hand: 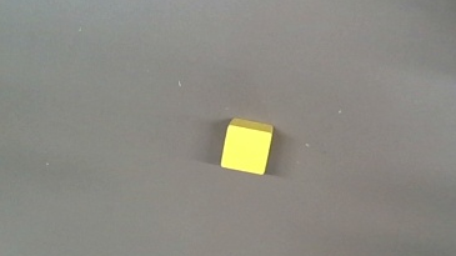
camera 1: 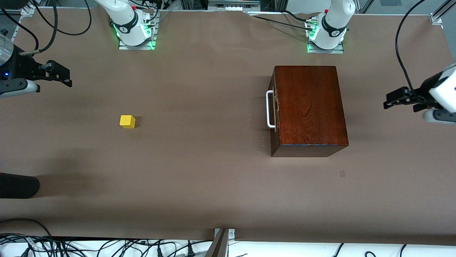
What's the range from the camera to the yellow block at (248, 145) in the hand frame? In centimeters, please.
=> approximately 53.9 cm
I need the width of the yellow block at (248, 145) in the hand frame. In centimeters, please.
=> approximately 5.6 cm
